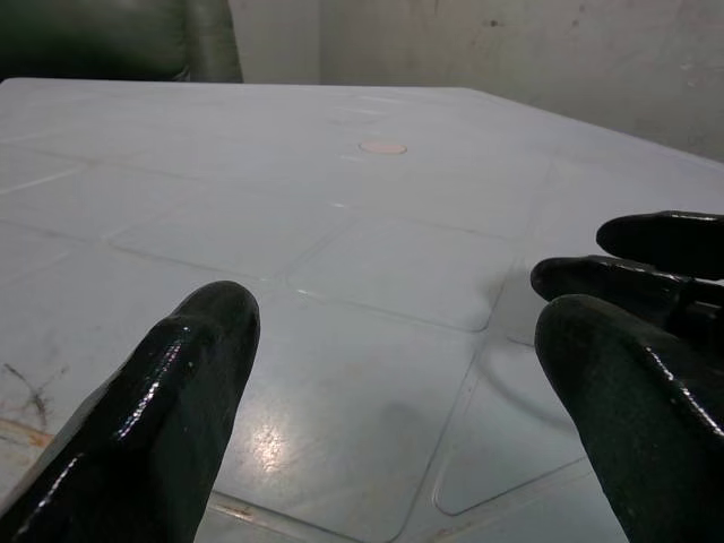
Operator: What's the range from the camera to the point at (34,441)? (Unit: mm)
Robot: 155 mm
Operator: depth from camera for the point at (389,448)
(Unit: mm)
Robot: 164 mm
Operator: In this picture, how far from the camera is the point at (293,466)? (Unit: mm)
Robot: 155 mm
Operator: So how far is the point at (293,466) from the point at (34,441)? (Unit: mm)
Robot: 89 mm
Operator: Estimate depth: the point at (557,75). (Unit: mm)
Robot: 873 mm
Operator: What is the depth value of the point at (494,501)? (Unit: mm)
Robot: 150 mm
